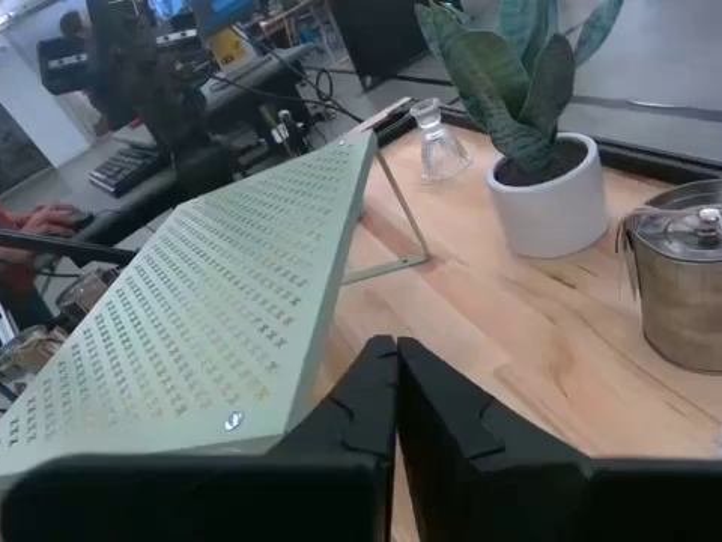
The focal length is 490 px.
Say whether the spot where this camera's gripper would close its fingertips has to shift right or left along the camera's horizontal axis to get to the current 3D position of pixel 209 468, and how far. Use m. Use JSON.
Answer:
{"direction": "left", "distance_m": 0.018}

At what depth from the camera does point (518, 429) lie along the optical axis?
0.216ft

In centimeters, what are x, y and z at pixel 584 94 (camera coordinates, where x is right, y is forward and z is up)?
(127.2, 280.8, 100.8)

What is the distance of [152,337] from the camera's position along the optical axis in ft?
1.04

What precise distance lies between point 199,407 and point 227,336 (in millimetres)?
51

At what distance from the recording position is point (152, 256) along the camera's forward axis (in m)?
0.44

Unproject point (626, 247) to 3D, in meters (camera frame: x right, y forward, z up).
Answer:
(0.172, 0.320, 0.015)

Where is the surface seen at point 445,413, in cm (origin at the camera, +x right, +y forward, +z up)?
(1.2, 7.1, -2.1)

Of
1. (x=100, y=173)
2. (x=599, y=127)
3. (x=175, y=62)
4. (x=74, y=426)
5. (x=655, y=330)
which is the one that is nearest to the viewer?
(x=74, y=426)

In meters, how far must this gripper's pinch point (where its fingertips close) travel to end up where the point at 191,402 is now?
0.18

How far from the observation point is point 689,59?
8.617ft

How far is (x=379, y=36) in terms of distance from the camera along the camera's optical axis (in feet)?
10.18

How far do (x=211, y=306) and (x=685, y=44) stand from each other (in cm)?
337.4

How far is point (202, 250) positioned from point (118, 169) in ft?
3.05

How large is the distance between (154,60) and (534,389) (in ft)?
1.80

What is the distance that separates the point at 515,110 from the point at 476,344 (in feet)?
0.63

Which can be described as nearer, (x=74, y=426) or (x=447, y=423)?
(x=447, y=423)

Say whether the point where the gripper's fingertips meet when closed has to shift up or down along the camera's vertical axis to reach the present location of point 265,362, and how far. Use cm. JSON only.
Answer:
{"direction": "down", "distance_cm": 2.8}

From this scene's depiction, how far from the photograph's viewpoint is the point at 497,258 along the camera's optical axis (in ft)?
1.58

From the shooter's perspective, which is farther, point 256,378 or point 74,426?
point 74,426

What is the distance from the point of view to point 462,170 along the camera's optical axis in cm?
64.9

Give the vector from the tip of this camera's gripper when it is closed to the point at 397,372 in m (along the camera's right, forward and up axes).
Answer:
(-0.001, -0.024, 0.001)

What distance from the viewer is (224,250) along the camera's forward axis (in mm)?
380

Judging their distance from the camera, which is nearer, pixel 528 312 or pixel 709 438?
pixel 709 438

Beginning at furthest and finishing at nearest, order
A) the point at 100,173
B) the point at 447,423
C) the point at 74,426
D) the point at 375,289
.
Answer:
the point at 100,173
the point at 375,289
the point at 74,426
the point at 447,423

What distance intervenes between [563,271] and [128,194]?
97.4 centimetres

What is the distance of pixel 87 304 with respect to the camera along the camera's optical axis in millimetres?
638
